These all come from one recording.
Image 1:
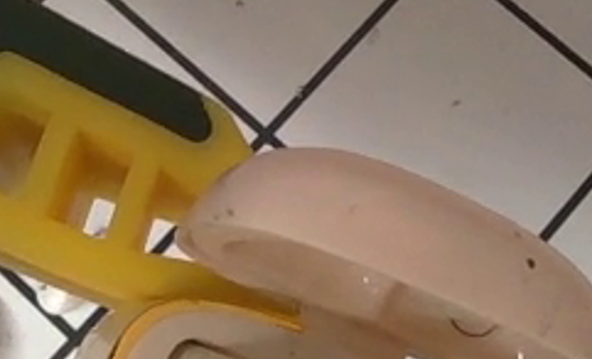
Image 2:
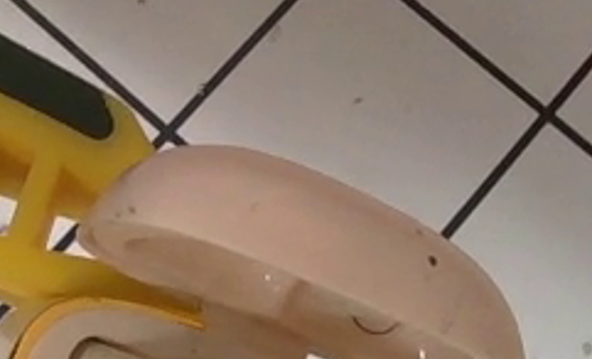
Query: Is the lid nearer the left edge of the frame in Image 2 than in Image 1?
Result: yes
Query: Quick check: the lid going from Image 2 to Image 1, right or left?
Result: right
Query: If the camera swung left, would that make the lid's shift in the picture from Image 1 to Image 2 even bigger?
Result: no
